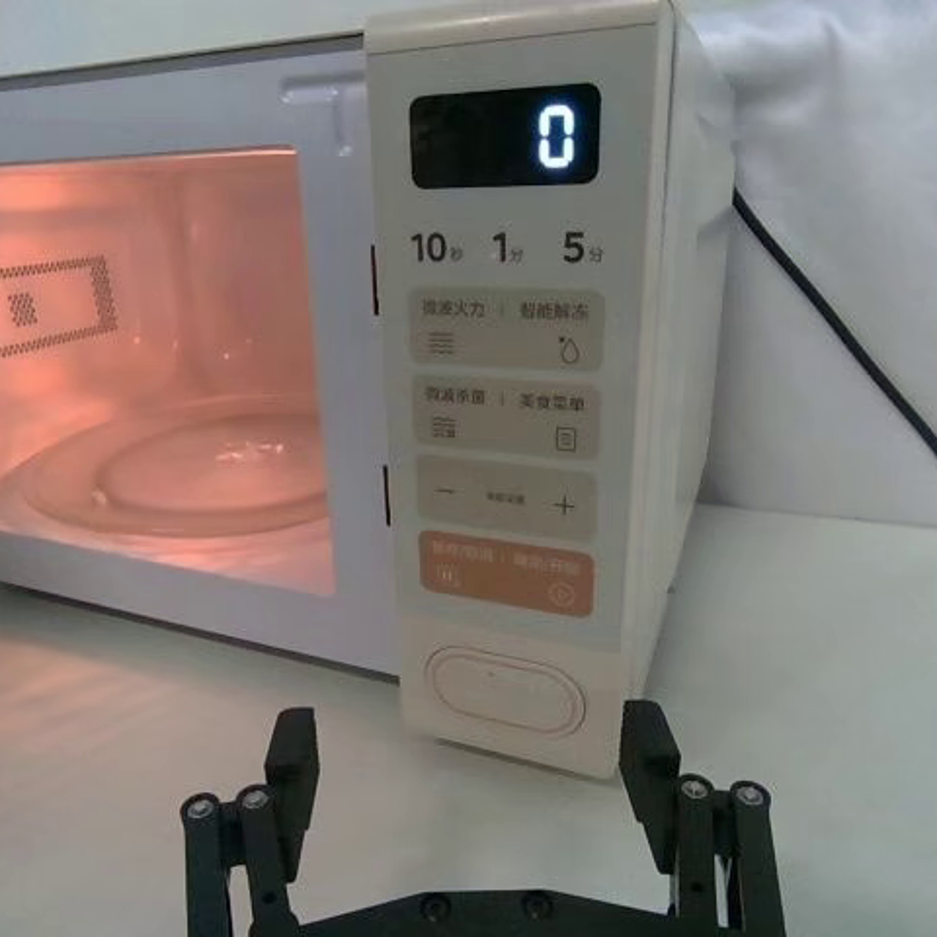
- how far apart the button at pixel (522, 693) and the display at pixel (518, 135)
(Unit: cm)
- 17.6 centimeters.
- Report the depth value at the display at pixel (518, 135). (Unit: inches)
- 7.9 inches.
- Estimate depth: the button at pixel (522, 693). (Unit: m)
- 0.263 meters.
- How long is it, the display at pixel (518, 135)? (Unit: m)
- 0.051 meters.
